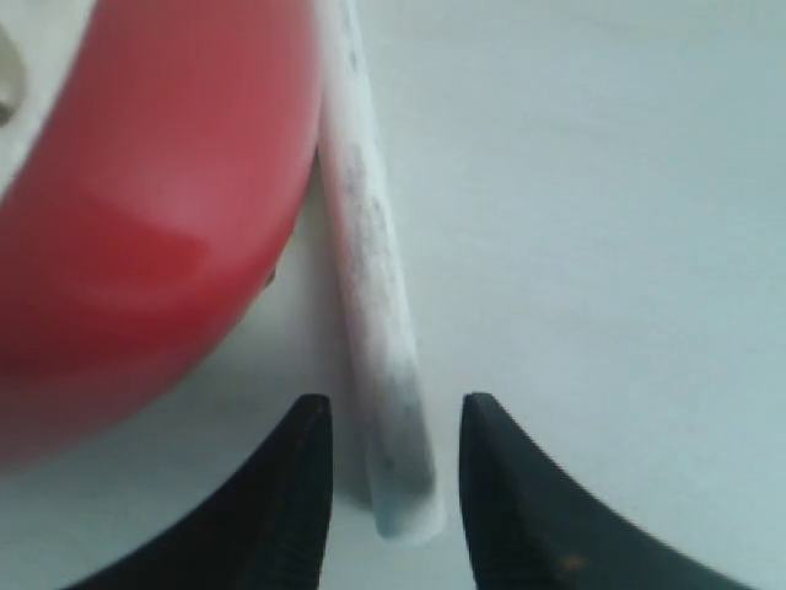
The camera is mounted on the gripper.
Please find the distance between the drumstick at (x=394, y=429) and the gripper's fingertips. 0.8 centimeters
